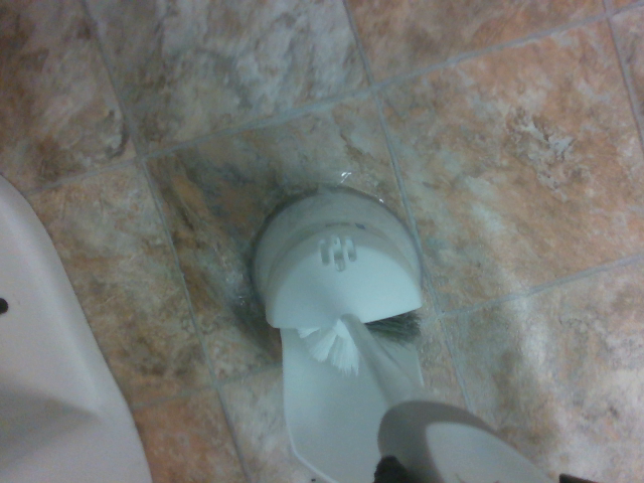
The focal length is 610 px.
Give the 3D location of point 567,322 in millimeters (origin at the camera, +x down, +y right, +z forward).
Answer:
(73, 200, 505)

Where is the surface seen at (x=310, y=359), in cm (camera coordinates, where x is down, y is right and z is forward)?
(8.3, -0.8, 40.3)

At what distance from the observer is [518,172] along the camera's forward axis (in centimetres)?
49.4

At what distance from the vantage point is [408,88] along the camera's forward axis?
48.7 cm

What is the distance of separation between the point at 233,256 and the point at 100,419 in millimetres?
166

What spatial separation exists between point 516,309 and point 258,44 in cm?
29.9

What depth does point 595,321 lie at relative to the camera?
19.92 inches

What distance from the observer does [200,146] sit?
1.614 feet

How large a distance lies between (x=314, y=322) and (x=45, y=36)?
1.075 ft

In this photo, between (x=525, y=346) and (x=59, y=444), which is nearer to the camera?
(x=59, y=444)

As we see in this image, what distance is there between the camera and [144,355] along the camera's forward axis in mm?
509

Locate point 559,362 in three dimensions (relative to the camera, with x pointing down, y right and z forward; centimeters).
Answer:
(10.6, 19.5, 50.7)

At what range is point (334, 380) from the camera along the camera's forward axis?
40.0 cm

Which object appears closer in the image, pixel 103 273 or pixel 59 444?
pixel 59 444

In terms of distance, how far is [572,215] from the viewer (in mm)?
498

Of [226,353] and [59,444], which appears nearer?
[59,444]

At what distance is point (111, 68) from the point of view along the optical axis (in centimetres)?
48.4

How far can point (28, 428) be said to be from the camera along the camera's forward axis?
0.46 metres

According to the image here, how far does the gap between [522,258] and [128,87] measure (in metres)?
0.34

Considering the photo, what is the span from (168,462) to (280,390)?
0.367ft
